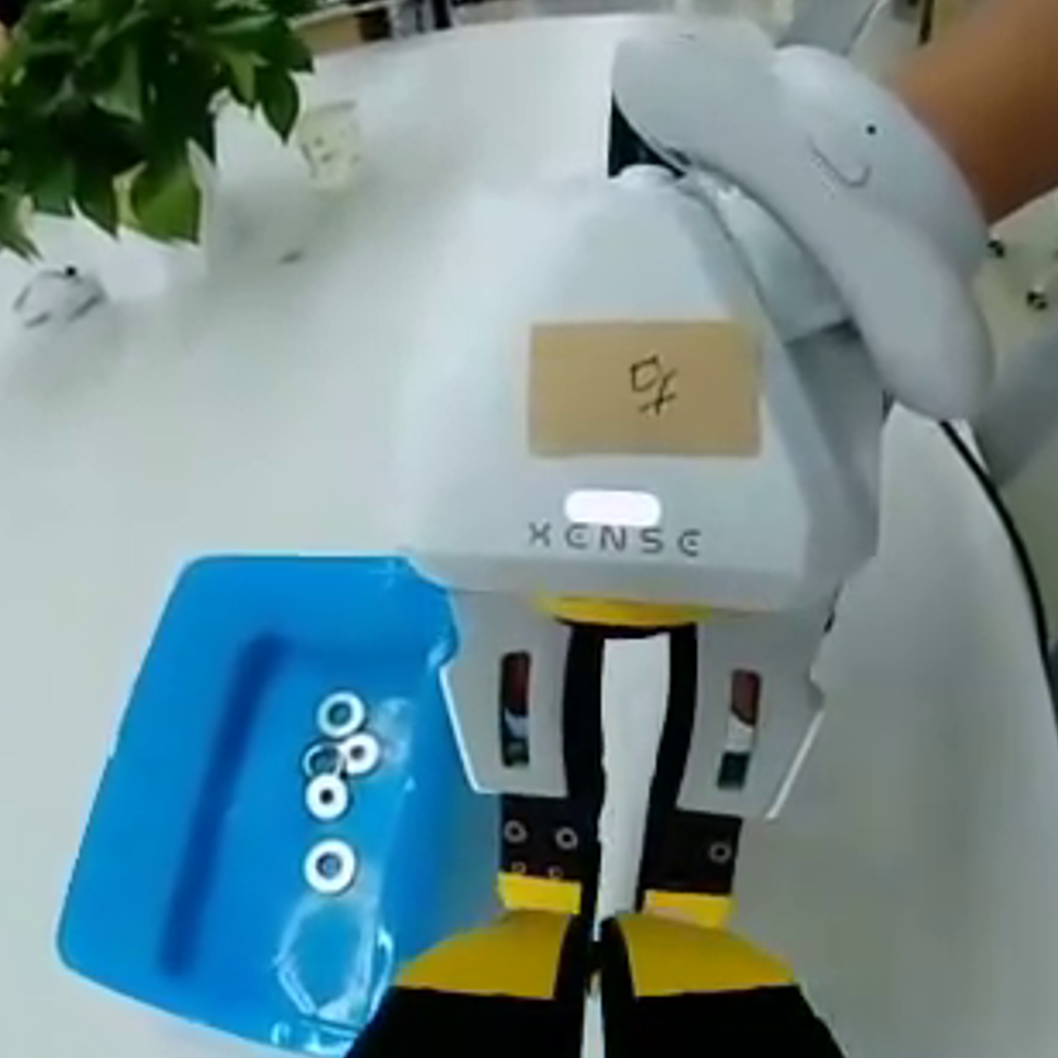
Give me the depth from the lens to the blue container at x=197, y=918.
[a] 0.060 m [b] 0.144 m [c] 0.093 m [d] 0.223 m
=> d
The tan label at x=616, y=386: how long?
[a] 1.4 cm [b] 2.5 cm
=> b
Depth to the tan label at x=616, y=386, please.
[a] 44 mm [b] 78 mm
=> b
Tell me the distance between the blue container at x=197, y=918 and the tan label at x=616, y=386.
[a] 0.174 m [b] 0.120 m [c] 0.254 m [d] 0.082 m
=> c
